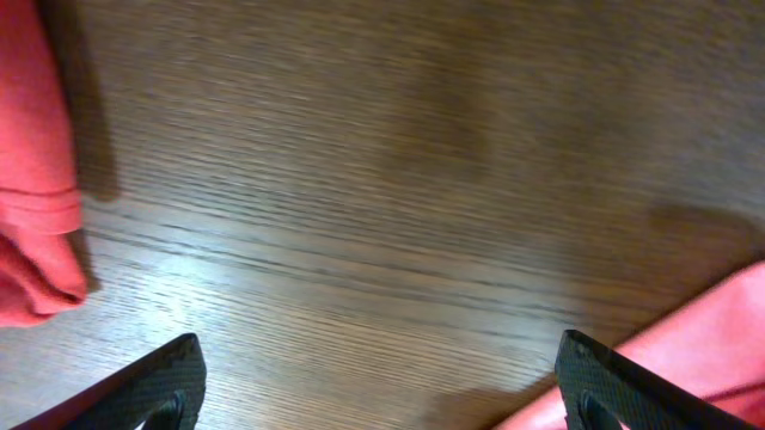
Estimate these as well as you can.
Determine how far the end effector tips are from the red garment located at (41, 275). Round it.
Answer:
15 centimetres.
